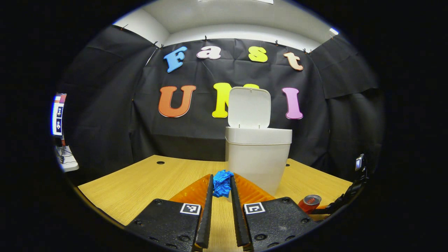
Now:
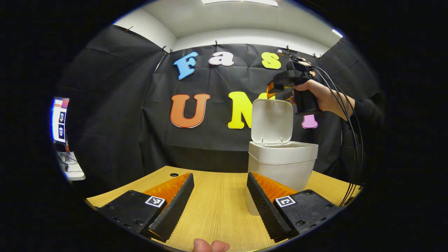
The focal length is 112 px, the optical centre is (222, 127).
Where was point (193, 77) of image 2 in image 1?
[180, 70]
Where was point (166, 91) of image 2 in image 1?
[155, 83]
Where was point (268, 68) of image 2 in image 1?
[255, 61]
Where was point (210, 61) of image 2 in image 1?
[198, 54]
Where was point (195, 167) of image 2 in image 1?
[180, 155]
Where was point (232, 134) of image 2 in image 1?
[216, 122]
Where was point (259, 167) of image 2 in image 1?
[230, 148]
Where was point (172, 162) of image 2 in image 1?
[159, 150]
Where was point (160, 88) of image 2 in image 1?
[149, 80]
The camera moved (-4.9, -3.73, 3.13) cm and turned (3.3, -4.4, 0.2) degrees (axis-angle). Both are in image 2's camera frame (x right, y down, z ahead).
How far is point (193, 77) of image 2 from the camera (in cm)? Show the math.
Same point in image 1: (180, 70)
Lens distortion: too large to triangulate
Depth by eye ≈ 76.8 cm
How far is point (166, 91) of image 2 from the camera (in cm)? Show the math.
Same point in image 1: (155, 83)
Lens distortion: too large to triangulate
Depth by eye ≈ 75.4 cm
